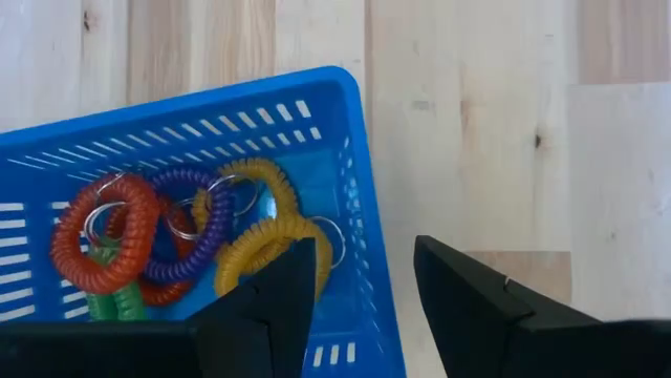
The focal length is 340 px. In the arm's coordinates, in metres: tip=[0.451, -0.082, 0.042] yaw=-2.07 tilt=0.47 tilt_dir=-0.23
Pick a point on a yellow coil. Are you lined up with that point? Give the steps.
Yellow coil: at (267, 247)
Going straight down, the gripper lands at: (369, 251)
Offset right in the picture ≈ -0.045 m
Offset up in the picture ≈ -0.001 m
Picture right, in the arm's axes = (cos(yaw), sin(yaw)) = (cos(-2.07), sin(-2.07)) = (-0.479, -0.878)
Picture up, in the arm's axes = (-sin(yaw), cos(yaw)) = (0.878, -0.479)
Move = offset right × picture right + offset up × picture up = -0.045 × (-0.479, -0.878) + (-0.001) × (0.878, -0.479) = (0.021, 0.040) m
Target = tip + move = (0.451, -0.082) + (0.021, 0.040) = (0.472, -0.042) m
Distance to move = √(0.021² + 0.040²) = 0.045 m
Lined up (within 0.02 m)? 0.045 ≥ 0.02, so no
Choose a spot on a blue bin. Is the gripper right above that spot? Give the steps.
Blue bin: at (362, 169)
Going straight down, the gripper lands at: (369, 251)
Offset right in the picture ≈ -0.001 m
Offset up in the picture ≈ 0.025 m
Picture right, in the arm's axes = (cos(yaw), sin(yaw)) = (cos(-2.07), sin(-2.07)) = (-0.479, -0.878)
Picture up, in the arm's axes = (-sin(yaw), cos(yaw)) = (0.878, -0.479)
Move = offset right × picture right + offset up × picture up = -0.001 × (-0.479, -0.878) + 0.025 × (0.878, -0.479) = (0.022, -0.011) m
Target = tip + move = (0.451, -0.082) + (0.022, -0.011) = (0.473, -0.093) m
Distance to move = √(0.022² + (-0.011)²) = 0.025 m
Lined up (within 0.02 m)? 0.025 ≥ 0.02, so no
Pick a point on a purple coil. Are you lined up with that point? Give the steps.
Purple coil: at (200, 225)
Going straight down, the gripper lands at: (369, 251)
Offset right in the picture ≈ -0.077 m
Offset up in the picture ≈ 0.009 m
Picture right, in the arm's axes = (cos(yaw), sin(yaw)) = (cos(-2.07), sin(-2.07)) = (-0.479, -0.878)
Picture up, in the arm's axes = (-sin(yaw), cos(yaw)) = (0.878, -0.479)
Move = offset right × picture right + offset up × picture up = -0.077 × (-0.479, -0.878) + 0.009 × (0.878, -0.479) = (0.045, 0.063) m
Target = tip + move = (0.451, -0.082) + (0.045, 0.063) = (0.496, -0.019) m
Distance to move = √(0.045² + 0.063²) = 0.077 m
Lined up (within 0.02 m)? 0.077 ≥ 0.02, so no
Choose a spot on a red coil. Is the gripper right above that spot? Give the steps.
Red coil: at (100, 247)
Going straight down, the gripper lands at: (369, 251)
Offset right in the picture ≈ -0.114 m
Offset up in the picture ≈ 0.000 m
Picture right, in the arm's axes = (cos(yaw), sin(yaw)) = (cos(-2.07), sin(-2.07)) = (-0.479, -0.878)
Picture up, in the arm's axes = (-sin(yaw), cos(yaw)) = (0.878, -0.479)
Move = offset right × picture right + offset up × picture up = -0.114 × (-0.479, -0.878) + 0.000 × (0.878, -0.479) = (0.055, 0.100) m
Target = tip + move = (0.451, -0.082) + (0.055, 0.100) = (0.506, 0.018) m
Distance to move = √(0.055² + 0.100²) = 0.114 m
Lined up (within 0.02 m)? 0.114 ≥ 0.02, so no
